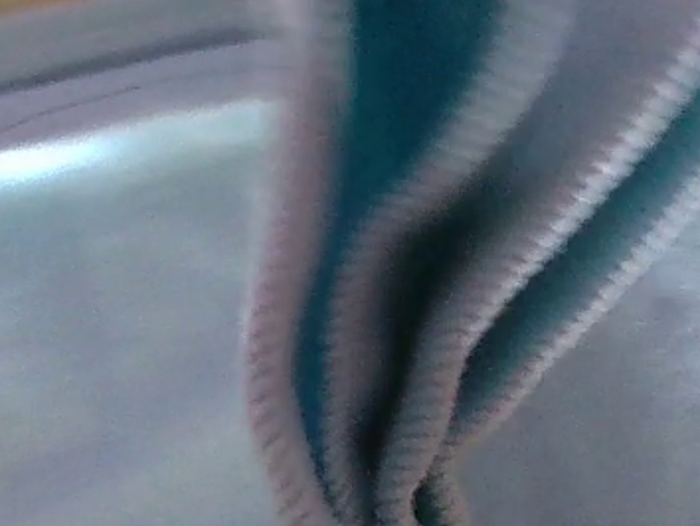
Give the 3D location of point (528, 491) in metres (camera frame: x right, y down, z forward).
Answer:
(0.060, 0.077, 0.253)

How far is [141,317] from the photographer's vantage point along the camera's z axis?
27.6 centimetres

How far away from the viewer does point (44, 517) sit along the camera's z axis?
0.288m

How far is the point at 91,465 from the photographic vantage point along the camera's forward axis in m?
0.283

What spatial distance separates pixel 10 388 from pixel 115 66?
4.94 inches

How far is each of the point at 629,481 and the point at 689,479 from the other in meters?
0.019

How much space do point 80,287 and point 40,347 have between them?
28 millimetres

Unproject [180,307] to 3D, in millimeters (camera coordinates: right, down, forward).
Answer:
(-60, 16, 273)

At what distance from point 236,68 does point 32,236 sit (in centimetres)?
9.7

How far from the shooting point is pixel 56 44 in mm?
276

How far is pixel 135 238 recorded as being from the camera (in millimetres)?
275

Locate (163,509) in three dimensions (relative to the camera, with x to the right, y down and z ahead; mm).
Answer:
(-69, 91, 278)

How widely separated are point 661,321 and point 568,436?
0.156 ft

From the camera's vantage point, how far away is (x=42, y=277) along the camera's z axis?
0.283 metres

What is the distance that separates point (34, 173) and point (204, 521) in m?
0.140

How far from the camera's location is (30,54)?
0.278m

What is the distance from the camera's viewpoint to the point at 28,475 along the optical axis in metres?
0.288

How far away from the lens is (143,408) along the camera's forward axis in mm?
277
